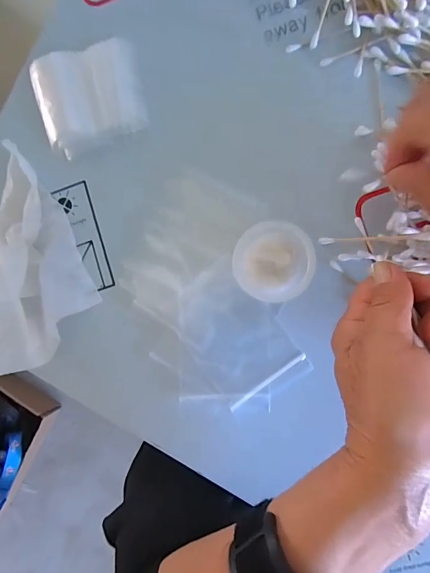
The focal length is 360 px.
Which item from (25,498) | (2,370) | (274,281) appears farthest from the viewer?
(25,498)

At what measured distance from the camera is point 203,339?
0.28m

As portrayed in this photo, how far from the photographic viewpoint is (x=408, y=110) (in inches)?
7.66

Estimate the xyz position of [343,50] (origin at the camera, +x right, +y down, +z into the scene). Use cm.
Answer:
(9.6, -17.6, 27.2)

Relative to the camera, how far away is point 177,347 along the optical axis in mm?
276

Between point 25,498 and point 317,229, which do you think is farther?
point 25,498

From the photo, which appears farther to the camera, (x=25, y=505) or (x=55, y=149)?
(x=25, y=505)

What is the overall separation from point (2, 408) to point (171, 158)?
683 millimetres

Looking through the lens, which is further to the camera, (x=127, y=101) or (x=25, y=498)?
(x=25, y=498)

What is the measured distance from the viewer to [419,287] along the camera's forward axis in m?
0.21

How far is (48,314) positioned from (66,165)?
0.12 m

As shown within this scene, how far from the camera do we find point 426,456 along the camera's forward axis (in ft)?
0.55

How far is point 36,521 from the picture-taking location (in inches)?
30.77

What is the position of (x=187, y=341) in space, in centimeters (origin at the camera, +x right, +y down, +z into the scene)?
(-2.1, 4.2, 27.6)

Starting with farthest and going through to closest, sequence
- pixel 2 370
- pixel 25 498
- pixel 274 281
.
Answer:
pixel 25 498, pixel 2 370, pixel 274 281

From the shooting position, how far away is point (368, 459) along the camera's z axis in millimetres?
173

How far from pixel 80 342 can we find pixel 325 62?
0.937ft

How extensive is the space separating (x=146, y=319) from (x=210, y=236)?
8.1 centimetres

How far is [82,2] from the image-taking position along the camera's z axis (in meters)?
0.30

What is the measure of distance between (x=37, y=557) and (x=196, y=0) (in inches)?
40.41

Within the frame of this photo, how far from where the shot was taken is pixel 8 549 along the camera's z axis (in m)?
0.79

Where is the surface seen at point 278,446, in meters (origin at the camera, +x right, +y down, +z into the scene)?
(0.046, 0.117, 0.267)

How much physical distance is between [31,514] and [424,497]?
0.88 metres
